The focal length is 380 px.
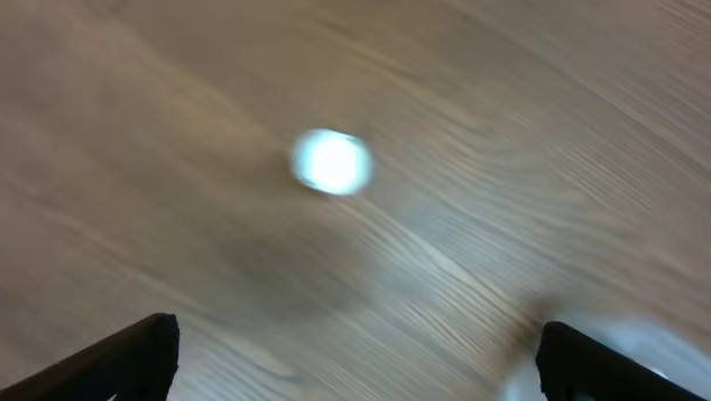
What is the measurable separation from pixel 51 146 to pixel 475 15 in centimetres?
41.7

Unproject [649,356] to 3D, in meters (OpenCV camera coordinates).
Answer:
(0.273, 0.145, 0.343)

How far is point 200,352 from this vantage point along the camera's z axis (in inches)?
13.02

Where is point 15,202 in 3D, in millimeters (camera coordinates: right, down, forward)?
(-306, 2, 337)

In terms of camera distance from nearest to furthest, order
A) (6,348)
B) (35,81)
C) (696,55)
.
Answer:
(6,348)
(35,81)
(696,55)

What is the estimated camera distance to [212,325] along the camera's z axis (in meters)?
0.33

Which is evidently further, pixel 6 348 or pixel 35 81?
pixel 35 81

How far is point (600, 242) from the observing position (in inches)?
13.81

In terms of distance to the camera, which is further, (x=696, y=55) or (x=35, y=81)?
(x=696, y=55)

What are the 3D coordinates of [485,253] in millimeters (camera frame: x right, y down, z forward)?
(121, 49, 346)

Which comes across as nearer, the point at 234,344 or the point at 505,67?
the point at 234,344

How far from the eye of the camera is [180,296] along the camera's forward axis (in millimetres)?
334

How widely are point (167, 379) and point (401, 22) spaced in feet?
1.18

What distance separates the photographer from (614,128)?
0.36 metres

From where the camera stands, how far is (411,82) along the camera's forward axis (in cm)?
35.8

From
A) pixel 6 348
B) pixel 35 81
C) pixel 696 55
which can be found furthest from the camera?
pixel 696 55

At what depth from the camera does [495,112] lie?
358mm

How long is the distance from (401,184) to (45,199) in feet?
1.06

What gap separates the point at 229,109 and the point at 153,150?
0.258ft

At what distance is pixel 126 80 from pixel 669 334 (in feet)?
1.84

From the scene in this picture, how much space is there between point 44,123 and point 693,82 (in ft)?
2.04

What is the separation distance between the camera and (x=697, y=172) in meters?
0.36

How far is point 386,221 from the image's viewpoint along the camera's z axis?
34.6cm
